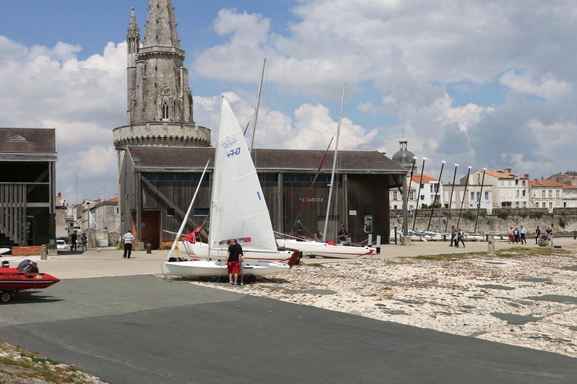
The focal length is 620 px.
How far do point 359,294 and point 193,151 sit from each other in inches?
987

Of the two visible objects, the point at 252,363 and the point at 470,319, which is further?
the point at 470,319

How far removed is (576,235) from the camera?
63.4 meters

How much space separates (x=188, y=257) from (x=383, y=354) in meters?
17.9

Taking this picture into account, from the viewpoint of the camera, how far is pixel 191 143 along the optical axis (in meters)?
72.4

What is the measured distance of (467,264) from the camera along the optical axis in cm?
2958

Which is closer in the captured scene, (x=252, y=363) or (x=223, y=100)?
(x=252, y=363)

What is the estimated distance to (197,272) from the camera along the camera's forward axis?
2131cm

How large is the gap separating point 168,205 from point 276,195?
699 centimetres

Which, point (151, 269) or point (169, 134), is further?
point (169, 134)

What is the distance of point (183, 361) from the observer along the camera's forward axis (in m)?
11.0

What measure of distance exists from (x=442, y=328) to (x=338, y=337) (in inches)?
116

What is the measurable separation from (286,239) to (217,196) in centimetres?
1464

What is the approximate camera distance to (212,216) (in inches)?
880

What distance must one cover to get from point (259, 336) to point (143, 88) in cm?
6386

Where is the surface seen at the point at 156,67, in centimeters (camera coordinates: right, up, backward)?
(-1536, 1449, -7183)

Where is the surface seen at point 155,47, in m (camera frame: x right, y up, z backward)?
(-15.45, 16.74, -71.53)

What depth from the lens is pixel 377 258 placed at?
102 ft

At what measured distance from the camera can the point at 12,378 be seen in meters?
8.19

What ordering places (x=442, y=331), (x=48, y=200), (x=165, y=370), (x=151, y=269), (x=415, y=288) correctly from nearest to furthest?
(x=165, y=370) < (x=442, y=331) < (x=415, y=288) < (x=151, y=269) < (x=48, y=200)

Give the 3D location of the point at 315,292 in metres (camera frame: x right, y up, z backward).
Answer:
(0.85, -3.17, -19.74)

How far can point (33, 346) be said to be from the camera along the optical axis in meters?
11.2

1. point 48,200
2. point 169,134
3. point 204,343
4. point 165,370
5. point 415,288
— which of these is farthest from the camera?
point 169,134
